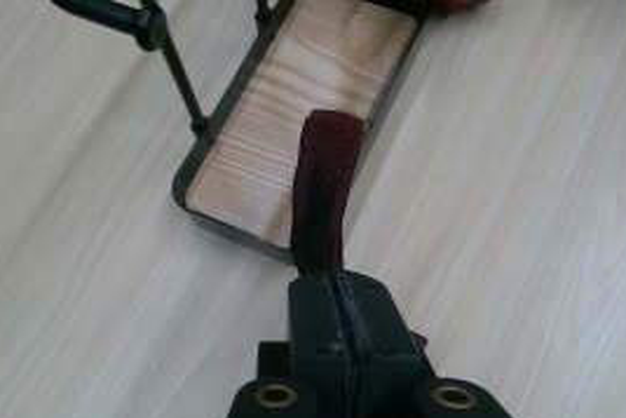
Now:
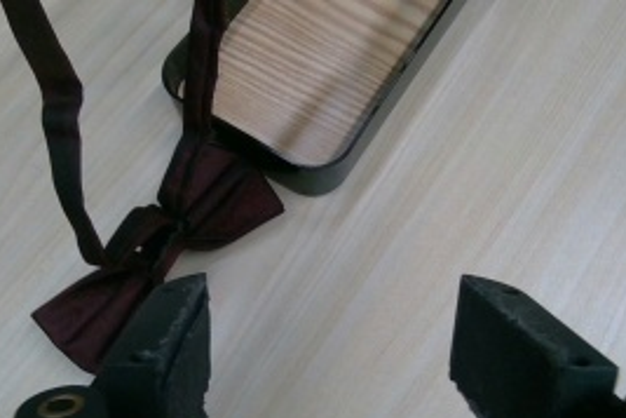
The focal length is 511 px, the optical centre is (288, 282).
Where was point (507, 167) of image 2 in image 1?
[449, 219]
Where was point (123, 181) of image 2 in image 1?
[153, 275]
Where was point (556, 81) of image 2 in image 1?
[481, 141]
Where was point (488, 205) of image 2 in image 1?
[438, 252]
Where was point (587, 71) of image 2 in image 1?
[505, 129]
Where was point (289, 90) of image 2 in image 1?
[271, 184]
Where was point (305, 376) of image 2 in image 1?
hidden
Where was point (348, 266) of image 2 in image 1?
hidden
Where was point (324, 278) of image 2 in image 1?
hidden
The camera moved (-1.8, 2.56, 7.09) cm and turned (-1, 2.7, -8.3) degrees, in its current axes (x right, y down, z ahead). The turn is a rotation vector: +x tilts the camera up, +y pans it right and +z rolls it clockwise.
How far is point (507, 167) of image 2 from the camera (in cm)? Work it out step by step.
Match in image 1: (449, 219)
Lens distortion: small
With the camera's turn undone = (449, 219) rotated by (1, -2.7, 8.3) degrees = (431, 233)
Disparity in x = 431 - 507 = -76 px
Pixels from centre = 431 - 288 = 143 px
Depth = (focal length * move right - pixels from centre * move ahead) / disparity = (511 * (-1.8) - 143 * 7.09) / (-76) = (-919.8 - 1013.87) / (-76) = -1933.67 / (-76) = 25.4 cm
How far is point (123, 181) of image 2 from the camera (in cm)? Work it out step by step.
Match in image 1: (153, 275)
Lens distortion: small
With the camera's turn undone = (153, 275) rotated by (1, -2.7, 8.3) degrees = (130, 244)
Disparity in y = 244 - 181 = 63 px
Pixels from centre = 244 - 282 = -38 px
Depth = (focal length * move down - pixels from centre * move ahead) / disparity = (511 * 2.56 - (-38) * 7.09) / 63 = (1308.16 - (-269.42)) / 63 = 1577.58 / 63 = 25.0 cm
